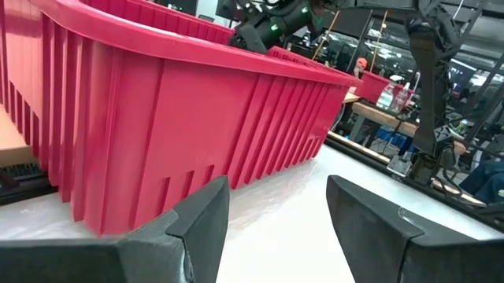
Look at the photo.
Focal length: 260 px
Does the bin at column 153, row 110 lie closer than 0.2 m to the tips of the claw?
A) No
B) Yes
B) Yes
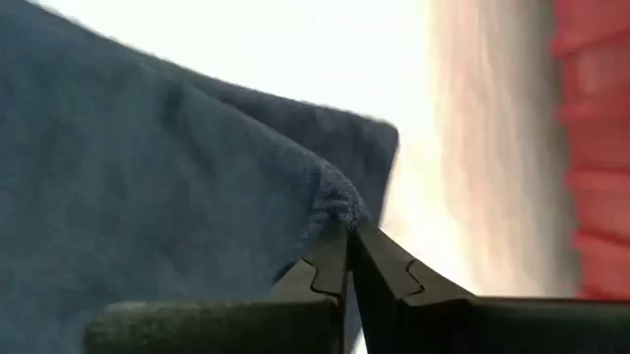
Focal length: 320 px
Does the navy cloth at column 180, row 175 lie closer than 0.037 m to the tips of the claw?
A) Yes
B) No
B) No
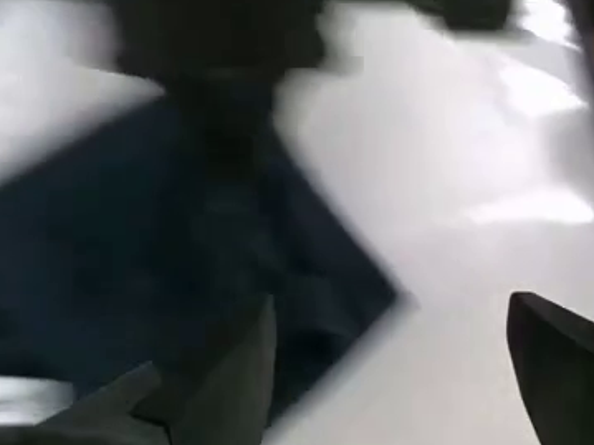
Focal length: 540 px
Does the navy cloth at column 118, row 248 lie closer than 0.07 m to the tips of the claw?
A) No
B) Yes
A) No
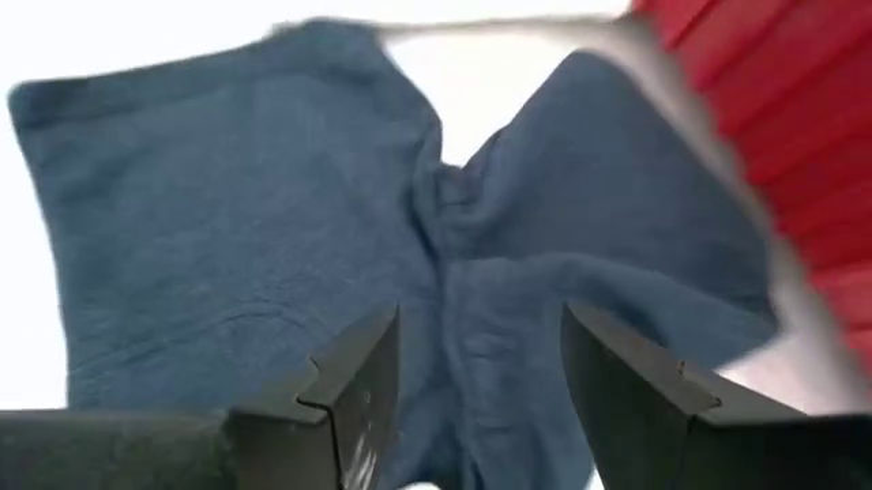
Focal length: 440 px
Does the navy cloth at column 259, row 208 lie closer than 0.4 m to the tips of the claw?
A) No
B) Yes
B) Yes
